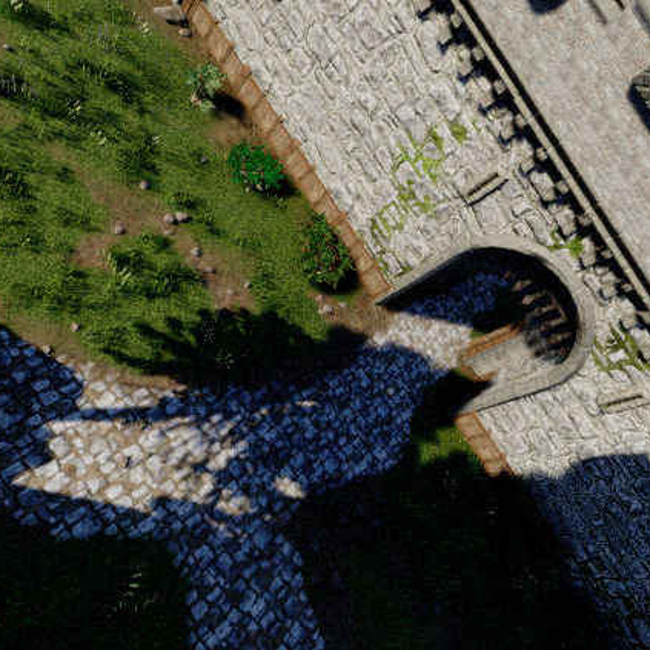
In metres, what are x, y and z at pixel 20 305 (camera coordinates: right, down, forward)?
(-6.61, -0.49, 11.56)

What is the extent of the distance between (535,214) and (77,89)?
43.2ft

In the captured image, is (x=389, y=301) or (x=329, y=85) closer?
(x=329, y=85)

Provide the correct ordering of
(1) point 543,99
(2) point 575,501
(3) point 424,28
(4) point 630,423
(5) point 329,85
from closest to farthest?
(1) point 543,99
(3) point 424,28
(4) point 630,423
(5) point 329,85
(2) point 575,501

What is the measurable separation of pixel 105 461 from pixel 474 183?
37.8 ft

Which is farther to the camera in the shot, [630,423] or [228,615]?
[630,423]

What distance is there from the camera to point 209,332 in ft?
45.3

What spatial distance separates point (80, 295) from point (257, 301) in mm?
4638

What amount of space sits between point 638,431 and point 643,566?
5411 millimetres

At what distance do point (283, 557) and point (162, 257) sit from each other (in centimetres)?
838

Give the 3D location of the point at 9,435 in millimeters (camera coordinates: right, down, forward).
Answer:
(-6185, 2154, 10656)

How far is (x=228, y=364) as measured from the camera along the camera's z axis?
13.8 m

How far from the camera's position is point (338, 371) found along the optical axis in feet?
51.9

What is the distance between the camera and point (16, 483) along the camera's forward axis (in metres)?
10.5

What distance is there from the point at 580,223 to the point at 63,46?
590 inches

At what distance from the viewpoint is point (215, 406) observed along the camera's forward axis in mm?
13196

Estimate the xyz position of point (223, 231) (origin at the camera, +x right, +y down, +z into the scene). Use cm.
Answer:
(-302, -290, 1525)

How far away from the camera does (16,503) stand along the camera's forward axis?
10.4 m

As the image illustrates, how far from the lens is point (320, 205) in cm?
1745

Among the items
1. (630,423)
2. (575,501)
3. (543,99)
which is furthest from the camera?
(575,501)

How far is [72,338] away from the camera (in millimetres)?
11906

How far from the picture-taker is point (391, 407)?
1649 centimetres
